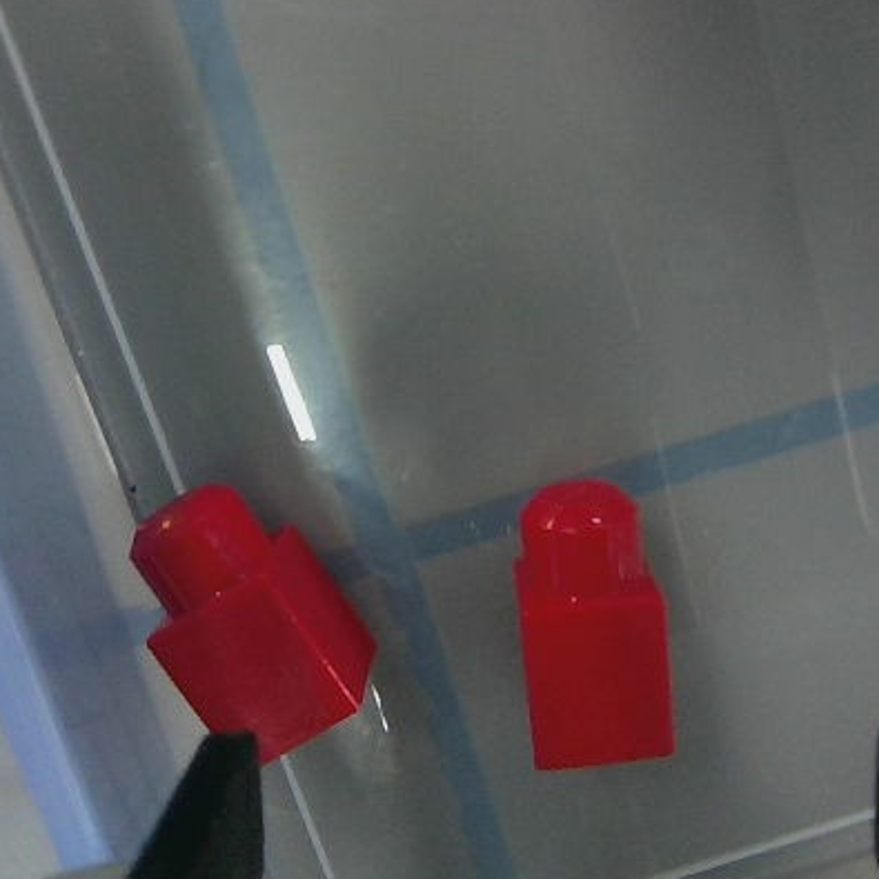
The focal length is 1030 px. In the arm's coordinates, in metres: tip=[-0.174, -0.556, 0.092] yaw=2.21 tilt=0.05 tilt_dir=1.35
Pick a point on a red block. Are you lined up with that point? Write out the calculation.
Red block: at (593, 601)
Where the gripper would land: (535, 617)
Gap right in the picture ≈ 0.012 m
Gap up in the picture ≈ 0.003 m
Picture right, in the arm's axes = (cos(yaw), sin(yaw)) = (cos(2.21), sin(2.21)) = (-0.597, 0.803)
Picture up, in the arm's axes = (-sin(yaw), cos(yaw)) = (-0.803, -0.597)
Move = gap right · picture right + gap up · picture up = 0.012 · (-0.597, 0.803) + 0.003 · (-0.803, -0.597) = (-0.010, 0.008) m
Target = tip + move = (-0.174, -0.556) + (-0.010, 0.008) = (-0.184, -0.548) m
Length of the move = √((-0.010)² + 0.008²) = 0.013 m
Lined up (within 0.02 m)? 0.013 < 0.02, so yes
